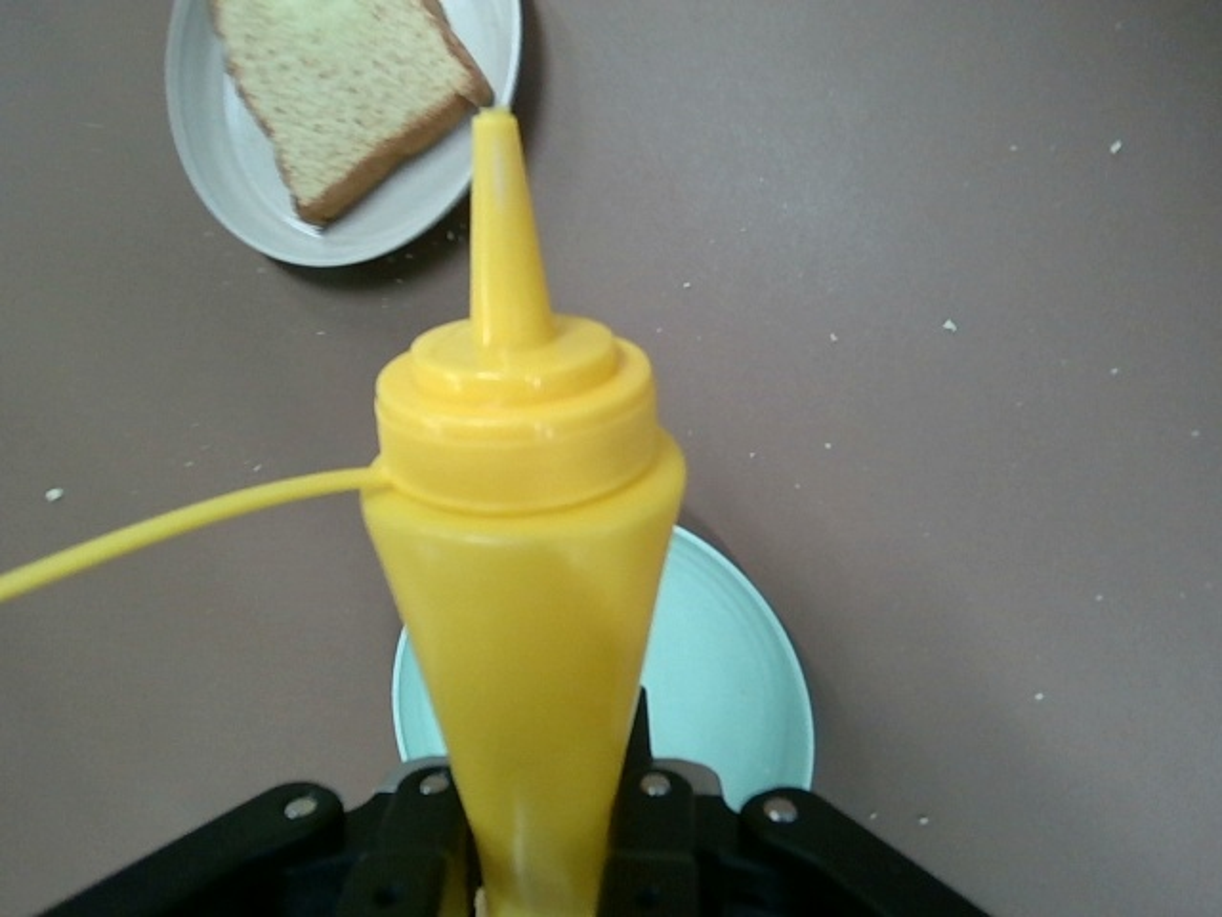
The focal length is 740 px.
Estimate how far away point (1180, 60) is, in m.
0.27
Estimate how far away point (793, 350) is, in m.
0.32
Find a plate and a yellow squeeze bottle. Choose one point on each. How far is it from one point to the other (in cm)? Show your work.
Plate: at (222, 144), depth ~ 38.5 cm
Yellow squeeze bottle: at (520, 524), depth ~ 8.8 cm
Offset in the image plane ~ 26.2 cm
Depth offset = 38.5 - 8.8 = 29.7 cm
Total distance = sqrt(offset in the image plane**2 + depth offset**2) = sqrt(26.2**2 + 29.7**2) = 39.6 cm
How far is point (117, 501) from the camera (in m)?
0.44
